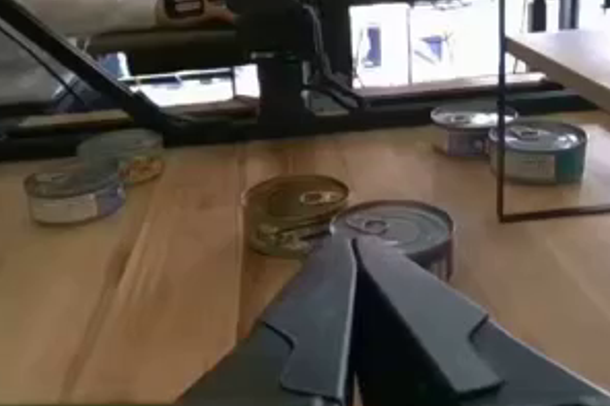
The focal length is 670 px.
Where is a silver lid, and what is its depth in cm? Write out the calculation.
Position in the image: (540, 137)
Opposite edges: (501, 136), (586, 136)
Size in the image = 586 - 501 = 85 px
Real size ≈ 7.3 cm
Depth = focal length * real size / size in the image = 670 * 7.3 / 85 = 57.5 cm
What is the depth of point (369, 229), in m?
0.467
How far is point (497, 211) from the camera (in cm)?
54.7
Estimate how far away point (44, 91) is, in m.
0.816
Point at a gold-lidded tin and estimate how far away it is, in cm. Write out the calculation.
Position in the image: (293, 203)
Opposite edges: (244, 216), (334, 216)
Size in the image = 334 - 244 = 90 px
Real size ≈ 6.9 cm
Depth = focal length * real size / size in the image = 670 * 6.9 / 90 = 51.4 cm
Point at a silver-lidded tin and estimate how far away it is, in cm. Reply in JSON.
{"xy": [413, 223], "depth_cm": 46.9}
